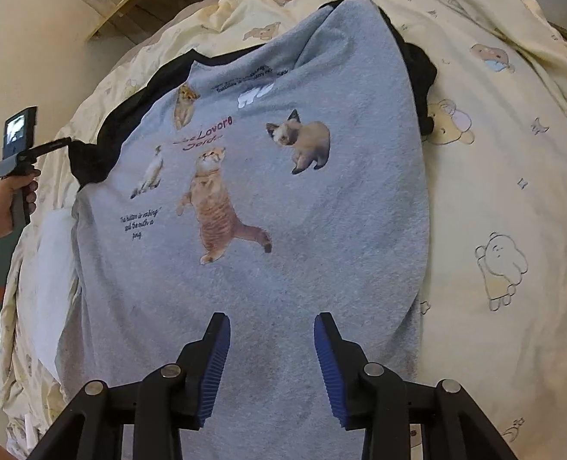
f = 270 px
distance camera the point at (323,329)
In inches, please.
4.2 inches.
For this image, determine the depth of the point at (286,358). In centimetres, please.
18.2 centimetres.
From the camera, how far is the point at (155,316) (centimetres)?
24.1 centimetres.
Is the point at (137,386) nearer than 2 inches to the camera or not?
No.
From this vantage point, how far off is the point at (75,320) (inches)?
11.9 inches.
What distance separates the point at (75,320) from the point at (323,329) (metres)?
0.407 metres.
